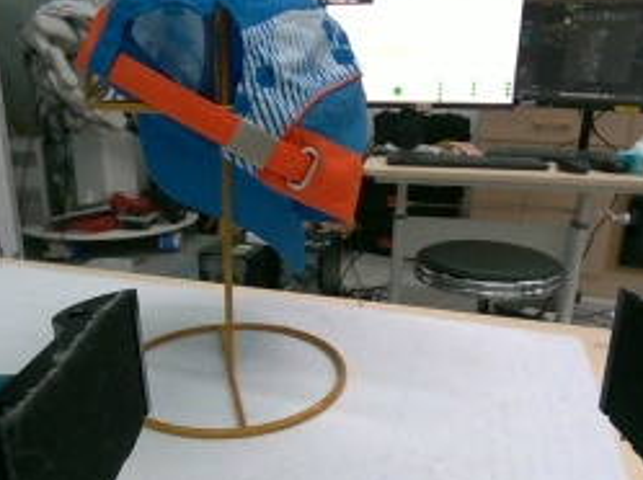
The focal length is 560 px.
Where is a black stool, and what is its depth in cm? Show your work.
Pixel: (491, 269)
Edges: (413, 269), (560, 282)
Span in the image = √((560 - 413)² + (282 - 269)²) = 148 px
Physical span ≈ 30.0 cm
Depth = focal length × physical span / span in the image = 560 × 30.0 / 148 = 113.5 cm
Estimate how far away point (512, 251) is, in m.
1.299
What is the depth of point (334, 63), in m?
0.297
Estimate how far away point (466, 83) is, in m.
1.710
